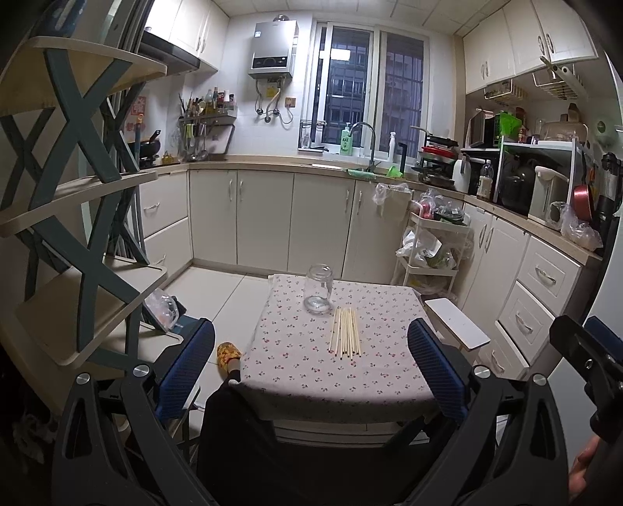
From the viewpoint of this photo, the yellow slipper at pixel <228, 352> is 99 centimetres away.
The range from the camera to the spot at pixel <423, 86> is 169 centimetres.
The distance from the camera to the floral cloth at pixel <304, 366> is 52 centimetres.
Depth-wise, of the white stool at pixel <456, 324> and the spot at pixel <179, 205>, the nearer is the white stool at pixel <456, 324>.
Between the spot at pixel <205, 118> and the spot at pixel <370, 317>, the one lying at greater depth is the spot at pixel <205, 118>.
